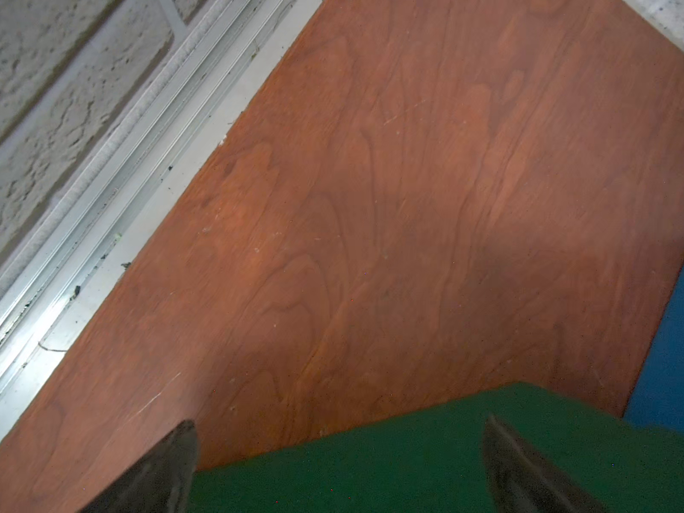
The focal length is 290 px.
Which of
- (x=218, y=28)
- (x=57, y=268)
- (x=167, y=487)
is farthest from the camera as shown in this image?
(x=218, y=28)

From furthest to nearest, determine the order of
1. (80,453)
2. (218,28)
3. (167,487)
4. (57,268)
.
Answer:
(218,28), (57,268), (80,453), (167,487)

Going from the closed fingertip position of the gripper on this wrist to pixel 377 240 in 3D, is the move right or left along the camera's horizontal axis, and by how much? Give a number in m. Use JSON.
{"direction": "right", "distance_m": 0.024}

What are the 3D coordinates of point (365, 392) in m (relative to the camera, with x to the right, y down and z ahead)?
(0.016, 0.085, 0.190)

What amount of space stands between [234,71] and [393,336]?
0.22m

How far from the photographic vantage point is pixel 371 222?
0.20 m

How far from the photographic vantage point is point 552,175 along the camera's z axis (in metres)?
0.22

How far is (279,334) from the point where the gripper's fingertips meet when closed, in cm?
10.3

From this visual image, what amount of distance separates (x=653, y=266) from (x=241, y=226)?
0.31 meters

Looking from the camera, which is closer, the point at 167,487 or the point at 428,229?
the point at 167,487

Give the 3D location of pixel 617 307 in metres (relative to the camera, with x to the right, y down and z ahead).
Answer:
(0.207, 0.036, 0.214)

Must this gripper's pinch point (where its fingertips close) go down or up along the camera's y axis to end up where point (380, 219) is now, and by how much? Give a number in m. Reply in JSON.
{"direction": "up", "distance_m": 0.076}

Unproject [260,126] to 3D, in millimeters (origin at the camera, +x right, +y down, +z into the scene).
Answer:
(-56, -83, 198)

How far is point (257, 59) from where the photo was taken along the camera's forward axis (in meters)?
0.23

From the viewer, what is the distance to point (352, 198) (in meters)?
0.20

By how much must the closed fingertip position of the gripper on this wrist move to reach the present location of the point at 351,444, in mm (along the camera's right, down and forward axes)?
(5, 53, 75)

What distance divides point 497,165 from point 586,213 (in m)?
0.08

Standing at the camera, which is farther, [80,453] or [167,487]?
[80,453]

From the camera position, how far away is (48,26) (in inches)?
5.77

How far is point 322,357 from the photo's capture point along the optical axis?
0.19 metres

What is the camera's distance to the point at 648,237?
0.22 meters

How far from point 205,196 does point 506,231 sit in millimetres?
212

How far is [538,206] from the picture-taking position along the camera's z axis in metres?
0.21

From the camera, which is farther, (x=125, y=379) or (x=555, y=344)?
(x=555, y=344)

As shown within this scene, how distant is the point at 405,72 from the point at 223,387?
240mm

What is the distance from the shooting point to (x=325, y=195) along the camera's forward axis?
7.82 inches

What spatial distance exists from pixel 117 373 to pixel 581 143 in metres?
0.36
